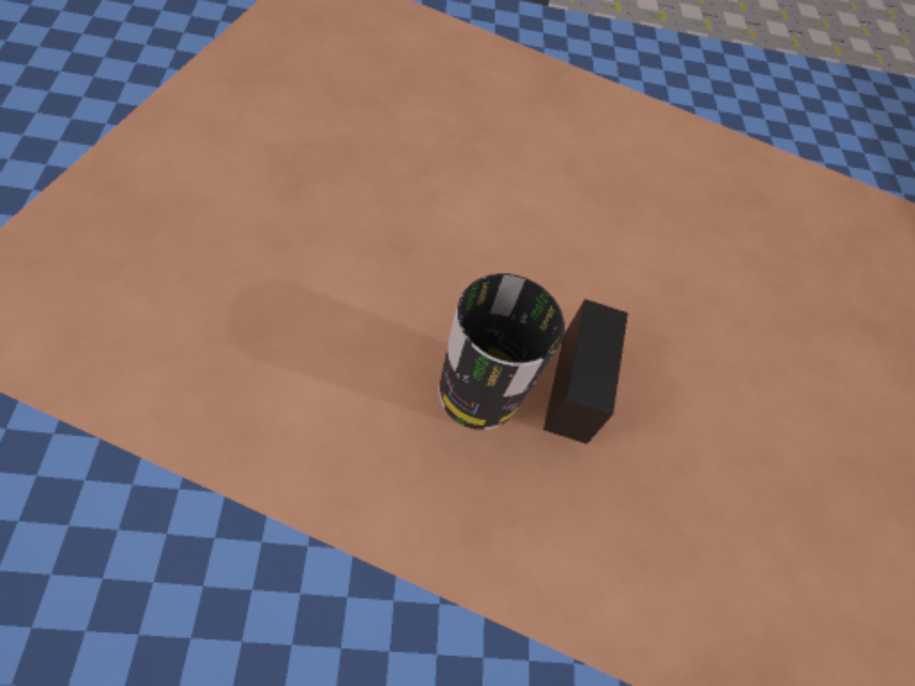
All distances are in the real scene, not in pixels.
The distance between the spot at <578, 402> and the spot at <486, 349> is 0.06 m.
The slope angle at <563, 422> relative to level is 90 deg.
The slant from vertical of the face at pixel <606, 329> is 90 deg.
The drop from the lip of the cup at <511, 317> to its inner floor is 0.07 m.
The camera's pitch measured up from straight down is 33 deg.
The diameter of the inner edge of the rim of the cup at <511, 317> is 0.05 m.
